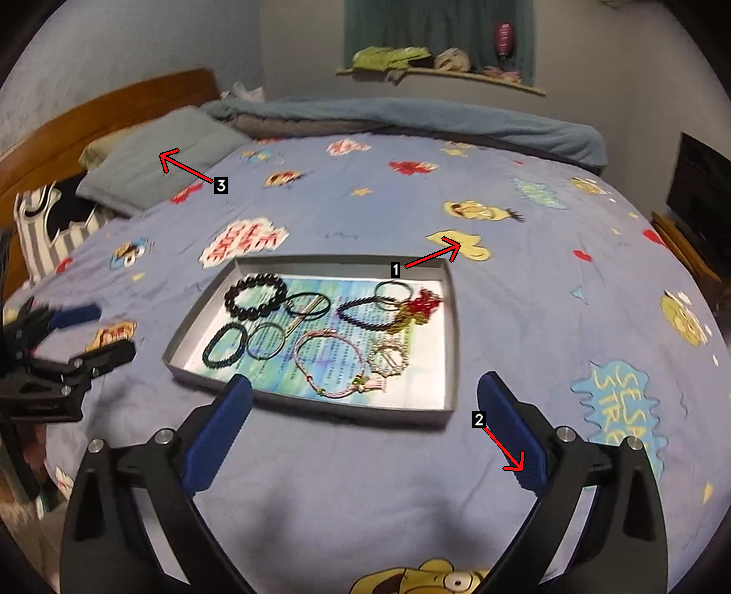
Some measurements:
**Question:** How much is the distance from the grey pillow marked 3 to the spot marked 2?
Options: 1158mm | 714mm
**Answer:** 1158mm

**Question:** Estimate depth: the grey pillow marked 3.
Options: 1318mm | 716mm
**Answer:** 716mm

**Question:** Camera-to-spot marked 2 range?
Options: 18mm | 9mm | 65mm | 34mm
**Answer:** 65mm

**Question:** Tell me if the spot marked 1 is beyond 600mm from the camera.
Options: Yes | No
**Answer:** No

